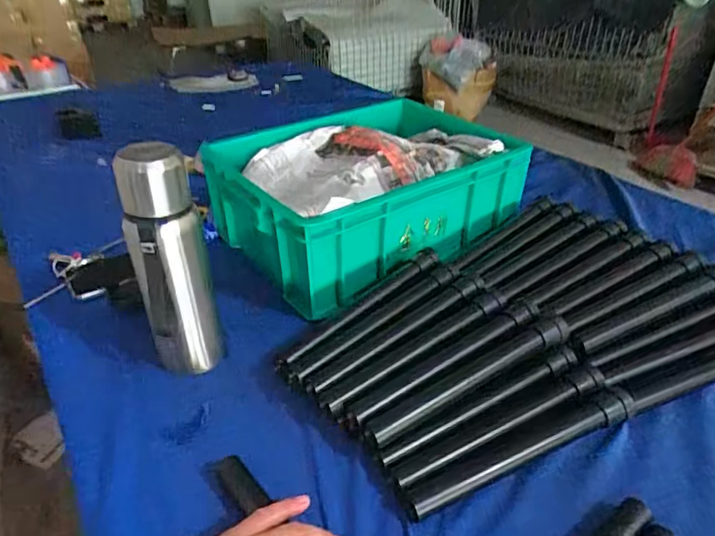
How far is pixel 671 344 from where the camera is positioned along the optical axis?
571mm

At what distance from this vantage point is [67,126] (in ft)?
3.581

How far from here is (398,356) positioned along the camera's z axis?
0.529 m

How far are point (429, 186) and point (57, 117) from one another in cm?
90.1

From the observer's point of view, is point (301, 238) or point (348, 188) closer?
point (301, 238)

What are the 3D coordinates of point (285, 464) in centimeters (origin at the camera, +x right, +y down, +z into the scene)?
(-6.6, 18.1, 47.3)

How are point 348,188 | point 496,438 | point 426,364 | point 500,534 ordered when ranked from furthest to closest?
point 348,188
point 426,364
point 496,438
point 500,534

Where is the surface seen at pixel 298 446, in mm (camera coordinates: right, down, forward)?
(-56, 167, 479)

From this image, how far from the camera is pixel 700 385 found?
0.534m

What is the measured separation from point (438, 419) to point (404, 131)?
0.605m

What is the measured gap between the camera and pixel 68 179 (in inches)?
40.94

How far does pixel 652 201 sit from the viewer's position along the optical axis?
931 millimetres

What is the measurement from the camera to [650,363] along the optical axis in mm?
551

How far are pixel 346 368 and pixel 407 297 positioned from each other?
0.411 ft

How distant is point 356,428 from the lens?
0.473 m

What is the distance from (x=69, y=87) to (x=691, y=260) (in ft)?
4.748

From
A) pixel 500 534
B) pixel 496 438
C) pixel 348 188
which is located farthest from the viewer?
pixel 348 188

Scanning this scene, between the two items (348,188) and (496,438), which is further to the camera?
(348,188)

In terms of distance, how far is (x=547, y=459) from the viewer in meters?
0.461

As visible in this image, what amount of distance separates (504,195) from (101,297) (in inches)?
22.85

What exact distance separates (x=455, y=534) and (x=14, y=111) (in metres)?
1.274

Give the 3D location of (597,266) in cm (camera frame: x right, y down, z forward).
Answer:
(30.6, -0.1, 65.3)

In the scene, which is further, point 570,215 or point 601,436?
point 570,215
